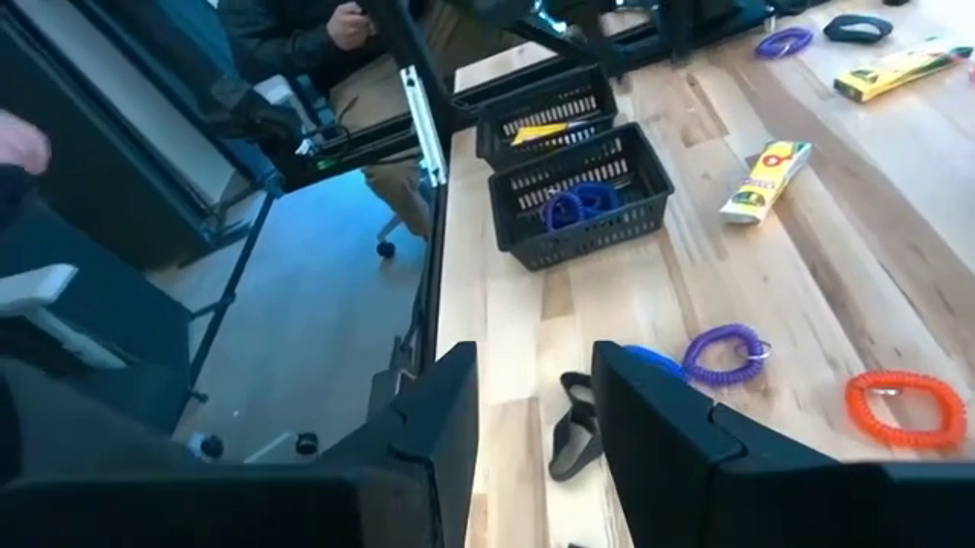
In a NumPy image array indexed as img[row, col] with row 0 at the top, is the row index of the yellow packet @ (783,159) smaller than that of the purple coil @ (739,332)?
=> yes
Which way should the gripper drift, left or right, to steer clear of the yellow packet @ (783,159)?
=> left
